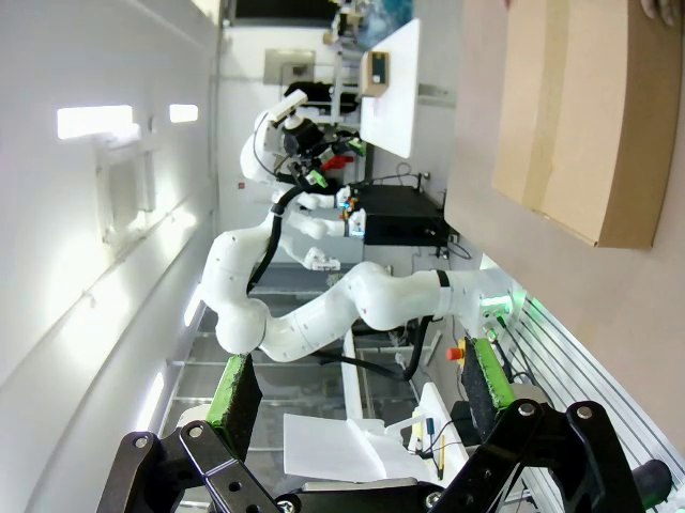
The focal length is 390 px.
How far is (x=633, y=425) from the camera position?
1.578 feet

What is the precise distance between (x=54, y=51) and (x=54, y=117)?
13.68 inches

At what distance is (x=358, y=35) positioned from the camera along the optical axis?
3.727 m

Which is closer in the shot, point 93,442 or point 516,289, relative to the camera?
point 516,289

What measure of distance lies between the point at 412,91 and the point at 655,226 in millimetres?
1203

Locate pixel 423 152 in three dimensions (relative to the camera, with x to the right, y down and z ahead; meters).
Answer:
(0.721, -0.966, 3.327)

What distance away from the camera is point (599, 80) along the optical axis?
30.7cm

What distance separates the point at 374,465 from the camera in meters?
0.983

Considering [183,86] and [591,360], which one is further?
[183,86]

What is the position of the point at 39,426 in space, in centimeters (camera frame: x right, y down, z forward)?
(-148.4, 81.3, 137.6)

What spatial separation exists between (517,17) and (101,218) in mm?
2385

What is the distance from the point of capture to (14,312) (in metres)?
1.302

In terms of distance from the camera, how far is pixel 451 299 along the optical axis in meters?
0.864

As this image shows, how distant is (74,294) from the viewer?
5.950 ft

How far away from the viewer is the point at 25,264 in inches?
54.62

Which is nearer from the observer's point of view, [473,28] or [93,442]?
[473,28]

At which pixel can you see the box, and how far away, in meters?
(583, 107), 0.341 meters

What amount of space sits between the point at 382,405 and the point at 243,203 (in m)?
3.109
